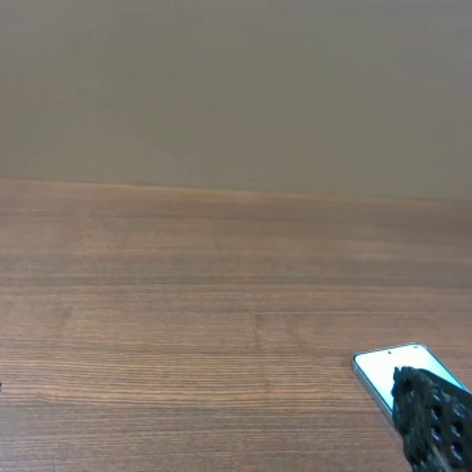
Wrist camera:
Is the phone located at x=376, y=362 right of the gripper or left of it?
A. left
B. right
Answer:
B
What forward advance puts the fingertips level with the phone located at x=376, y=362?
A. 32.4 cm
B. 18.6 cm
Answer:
B
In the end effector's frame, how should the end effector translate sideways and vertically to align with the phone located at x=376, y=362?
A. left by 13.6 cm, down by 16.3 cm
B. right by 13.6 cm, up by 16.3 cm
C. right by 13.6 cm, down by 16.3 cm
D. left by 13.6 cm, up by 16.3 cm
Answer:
C
